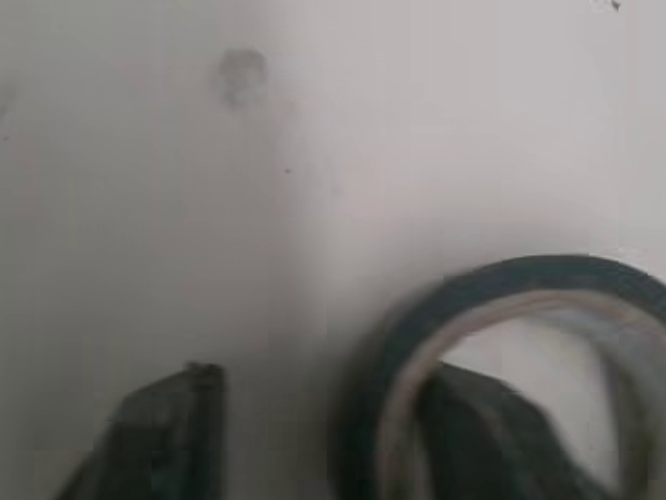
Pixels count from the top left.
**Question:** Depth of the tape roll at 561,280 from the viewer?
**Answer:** The depth is 0.092 m.

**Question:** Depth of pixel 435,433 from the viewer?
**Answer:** The depth is 0.087 m.

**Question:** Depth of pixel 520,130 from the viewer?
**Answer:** The depth is 0.106 m.

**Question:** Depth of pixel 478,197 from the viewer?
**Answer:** The depth is 0.104 m.

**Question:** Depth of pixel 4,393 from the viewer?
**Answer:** The depth is 0.091 m.

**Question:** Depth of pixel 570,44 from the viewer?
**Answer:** The depth is 0.109 m.

